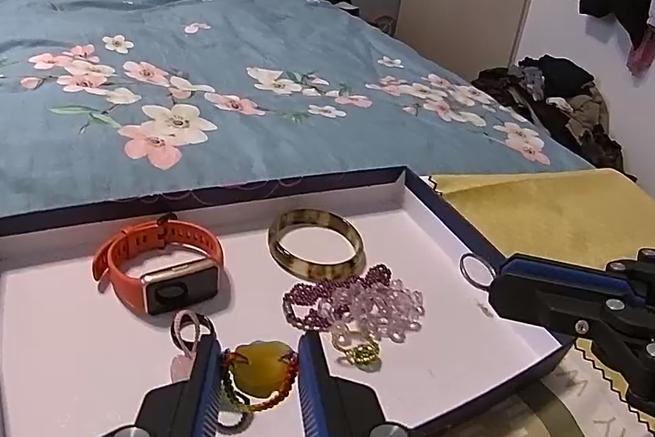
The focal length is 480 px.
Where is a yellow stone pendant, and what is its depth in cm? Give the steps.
Location: (262, 368)
Endpoints: (262, 341), (262, 400)
Span in pixels = 400 - 341 = 59 px
True span ~ 1.6 cm
Distance from the camera = focal length * true span / span in pixels = 480 * 1.6 / 59 = 13.0 cm
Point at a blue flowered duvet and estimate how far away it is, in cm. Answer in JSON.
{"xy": [16, 97], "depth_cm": 53.6}
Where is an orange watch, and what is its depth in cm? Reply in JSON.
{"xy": [175, 287], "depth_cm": 24.3}
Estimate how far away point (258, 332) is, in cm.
24.6
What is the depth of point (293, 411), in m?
0.210
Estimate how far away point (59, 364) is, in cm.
21.4
